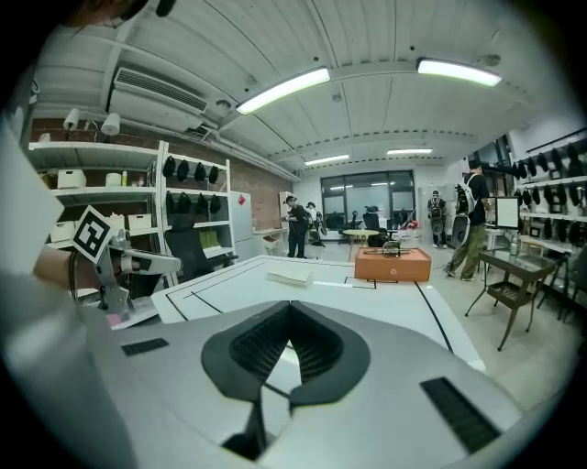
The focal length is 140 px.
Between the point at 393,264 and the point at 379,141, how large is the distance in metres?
3.636

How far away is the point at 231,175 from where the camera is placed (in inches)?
111.92

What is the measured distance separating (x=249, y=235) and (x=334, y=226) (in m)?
3.621

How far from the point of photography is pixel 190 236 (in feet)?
4.007

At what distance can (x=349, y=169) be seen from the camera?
4.638m

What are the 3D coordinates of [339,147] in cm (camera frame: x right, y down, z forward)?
(119.2, -219.0, 308.3)

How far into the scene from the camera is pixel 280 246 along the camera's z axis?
11.774 feet

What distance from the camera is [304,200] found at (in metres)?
5.456

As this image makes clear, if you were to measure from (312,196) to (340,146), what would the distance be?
7.989ft

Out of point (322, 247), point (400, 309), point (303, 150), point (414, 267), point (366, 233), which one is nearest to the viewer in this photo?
point (400, 309)

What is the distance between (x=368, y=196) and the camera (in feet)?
15.196

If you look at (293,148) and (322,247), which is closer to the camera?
(293,148)

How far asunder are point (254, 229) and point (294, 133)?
248.7 centimetres

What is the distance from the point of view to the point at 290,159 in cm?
425.6

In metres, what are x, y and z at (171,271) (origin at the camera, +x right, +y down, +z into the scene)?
(-0.218, 0.069, 0.196)

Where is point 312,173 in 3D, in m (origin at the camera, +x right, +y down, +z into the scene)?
(0.769, -2.353, 5.176)

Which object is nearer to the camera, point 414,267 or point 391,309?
point 391,309

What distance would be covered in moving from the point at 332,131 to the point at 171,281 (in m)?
3.962

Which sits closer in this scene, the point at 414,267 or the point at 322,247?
the point at 414,267

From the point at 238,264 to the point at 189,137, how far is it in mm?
2579

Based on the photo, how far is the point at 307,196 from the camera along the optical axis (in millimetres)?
5381

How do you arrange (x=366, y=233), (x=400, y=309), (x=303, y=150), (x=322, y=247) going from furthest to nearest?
(x=322, y=247) > (x=303, y=150) > (x=366, y=233) > (x=400, y=309)

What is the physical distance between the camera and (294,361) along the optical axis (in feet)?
0.564
